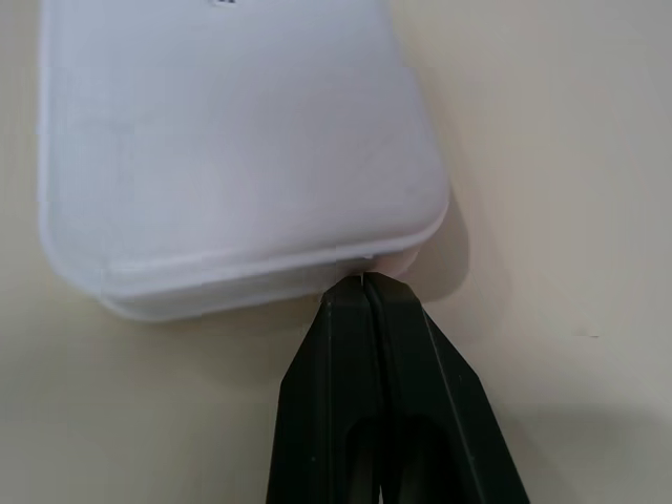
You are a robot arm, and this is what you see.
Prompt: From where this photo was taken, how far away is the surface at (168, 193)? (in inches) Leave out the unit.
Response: 3.3

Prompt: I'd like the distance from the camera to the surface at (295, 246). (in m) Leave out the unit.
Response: 0.081

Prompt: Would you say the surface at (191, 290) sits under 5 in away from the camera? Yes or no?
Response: Yes.

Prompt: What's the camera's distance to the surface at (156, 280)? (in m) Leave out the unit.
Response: 0.078

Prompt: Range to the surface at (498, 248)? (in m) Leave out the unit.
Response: 0.108

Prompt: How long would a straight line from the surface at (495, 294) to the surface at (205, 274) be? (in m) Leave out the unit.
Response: 0.070

